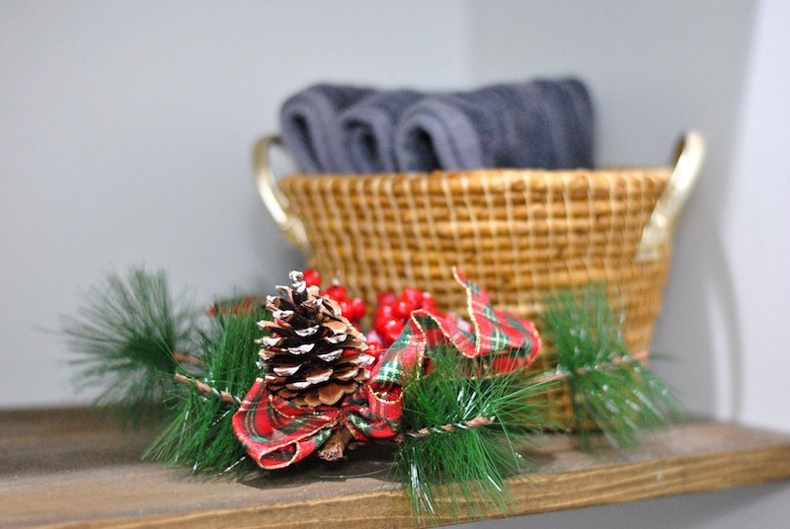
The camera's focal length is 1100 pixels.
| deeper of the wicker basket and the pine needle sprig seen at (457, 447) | wicker basket |
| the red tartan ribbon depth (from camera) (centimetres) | 57 |
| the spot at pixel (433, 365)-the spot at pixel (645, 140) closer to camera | spot at pixel (433, 365) |
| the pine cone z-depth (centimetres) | 54 |
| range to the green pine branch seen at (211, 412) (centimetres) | 58 |
